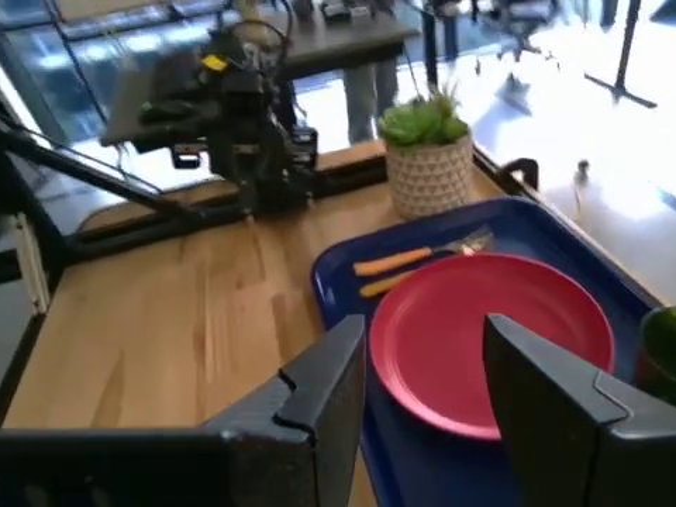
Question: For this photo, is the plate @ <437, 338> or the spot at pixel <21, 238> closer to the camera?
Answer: plate @ <437, 338>

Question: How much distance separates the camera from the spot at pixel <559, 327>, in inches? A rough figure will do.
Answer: 19

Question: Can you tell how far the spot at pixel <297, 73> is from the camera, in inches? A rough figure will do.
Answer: 43

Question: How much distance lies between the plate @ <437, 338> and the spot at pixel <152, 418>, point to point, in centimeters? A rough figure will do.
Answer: 33

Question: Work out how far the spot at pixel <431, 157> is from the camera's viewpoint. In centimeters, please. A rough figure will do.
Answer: 63

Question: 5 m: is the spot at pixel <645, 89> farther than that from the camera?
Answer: Nope

